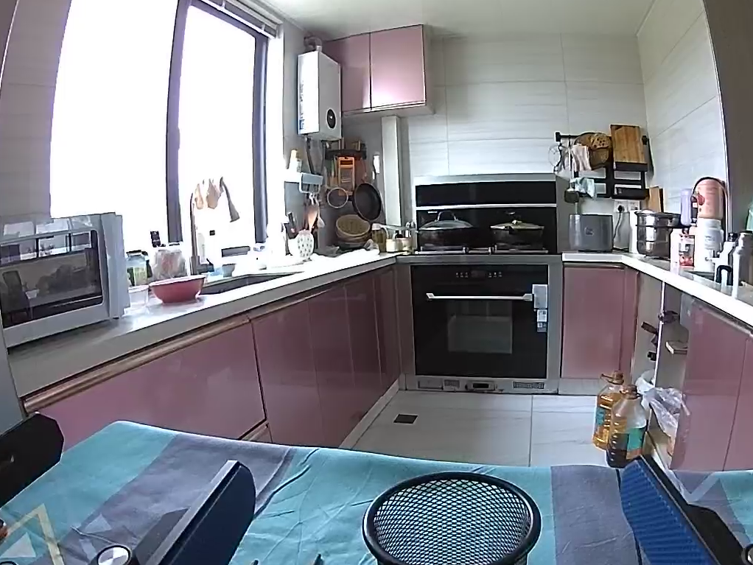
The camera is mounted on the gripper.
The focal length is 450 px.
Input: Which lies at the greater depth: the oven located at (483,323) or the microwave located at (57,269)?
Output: the oven
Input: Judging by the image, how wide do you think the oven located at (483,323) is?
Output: approximately 0.88 metres
